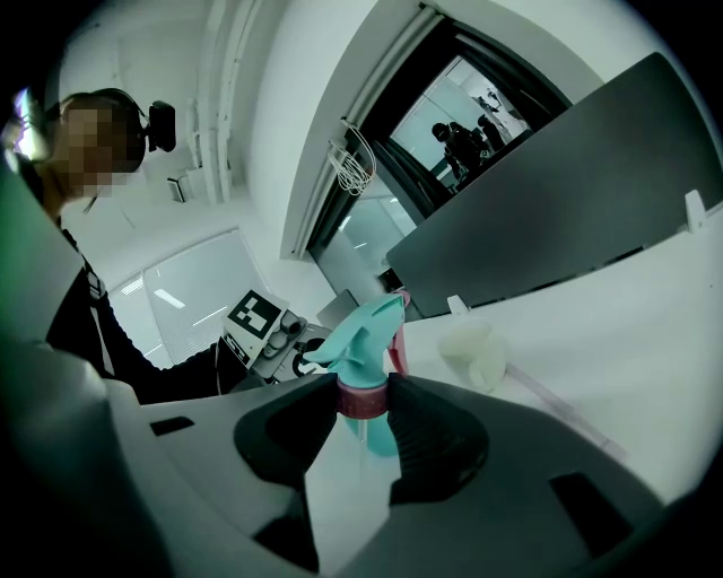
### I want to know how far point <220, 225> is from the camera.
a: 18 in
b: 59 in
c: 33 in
b

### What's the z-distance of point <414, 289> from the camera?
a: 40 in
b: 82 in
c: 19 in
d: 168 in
c

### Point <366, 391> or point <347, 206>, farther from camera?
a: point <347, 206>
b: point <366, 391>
a

